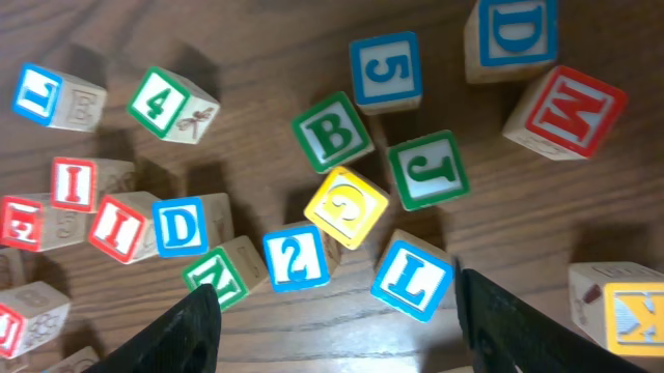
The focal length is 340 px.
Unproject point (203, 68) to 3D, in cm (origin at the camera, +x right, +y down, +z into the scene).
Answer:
(-7.6, -7.1, 20.4)

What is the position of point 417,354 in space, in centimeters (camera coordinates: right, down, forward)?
(4.9, 9.4, 18.4)

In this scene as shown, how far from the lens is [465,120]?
0.574 feet

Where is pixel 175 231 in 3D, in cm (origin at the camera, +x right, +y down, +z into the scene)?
(-8.1, 2.5, 17.7)

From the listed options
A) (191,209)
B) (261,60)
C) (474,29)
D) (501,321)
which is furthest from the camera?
(261,60)

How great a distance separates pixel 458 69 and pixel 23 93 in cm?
24.6

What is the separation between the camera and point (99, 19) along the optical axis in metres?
0.218

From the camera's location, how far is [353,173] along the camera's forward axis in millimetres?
160

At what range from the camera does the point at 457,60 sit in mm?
175

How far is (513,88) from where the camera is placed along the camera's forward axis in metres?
0.170

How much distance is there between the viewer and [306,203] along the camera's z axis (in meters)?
0.194

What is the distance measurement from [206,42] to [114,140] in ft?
0.291

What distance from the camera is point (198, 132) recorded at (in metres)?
0.199

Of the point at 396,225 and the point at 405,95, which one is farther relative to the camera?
the point at 396,225

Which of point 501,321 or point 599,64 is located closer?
point 501,321

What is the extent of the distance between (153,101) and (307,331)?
0.155m

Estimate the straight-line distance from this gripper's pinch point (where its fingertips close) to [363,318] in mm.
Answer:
105

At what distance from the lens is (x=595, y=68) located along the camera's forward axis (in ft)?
0.531

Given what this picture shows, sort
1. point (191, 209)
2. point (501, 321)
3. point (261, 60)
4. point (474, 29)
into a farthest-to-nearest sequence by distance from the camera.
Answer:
point (261, 60) > point (191, 209) > point (474, 29) > point (501, 321)

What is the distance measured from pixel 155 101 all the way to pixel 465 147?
165 mm

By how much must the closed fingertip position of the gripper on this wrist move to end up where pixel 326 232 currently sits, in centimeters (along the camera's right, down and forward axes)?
(-0.1, -1.1, 7.4)

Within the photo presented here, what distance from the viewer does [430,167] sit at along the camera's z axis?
15.1cm

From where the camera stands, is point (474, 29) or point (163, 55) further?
point (163, 55)

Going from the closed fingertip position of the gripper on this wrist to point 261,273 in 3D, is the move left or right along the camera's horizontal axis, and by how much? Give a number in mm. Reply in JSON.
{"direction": "left", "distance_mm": 38}

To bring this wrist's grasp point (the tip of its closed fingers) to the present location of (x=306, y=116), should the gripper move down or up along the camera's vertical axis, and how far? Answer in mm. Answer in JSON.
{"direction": "up", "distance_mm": 68}

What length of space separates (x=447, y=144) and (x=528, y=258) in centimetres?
7.8

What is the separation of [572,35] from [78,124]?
0.921 ft
